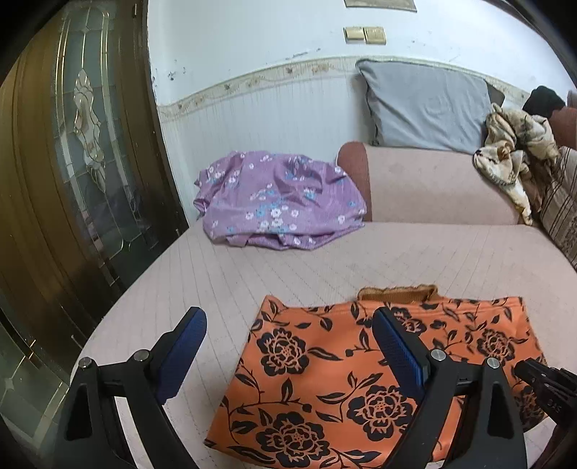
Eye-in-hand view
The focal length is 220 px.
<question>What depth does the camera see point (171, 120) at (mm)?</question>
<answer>914 millimetres</answer>
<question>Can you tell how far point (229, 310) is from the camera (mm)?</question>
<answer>393 millimetres</answer>
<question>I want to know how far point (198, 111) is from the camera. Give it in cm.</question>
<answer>88.5 centimetres</answer>
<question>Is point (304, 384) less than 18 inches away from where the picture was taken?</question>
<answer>yes</answer>
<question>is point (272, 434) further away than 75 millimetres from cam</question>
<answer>yes</answer>
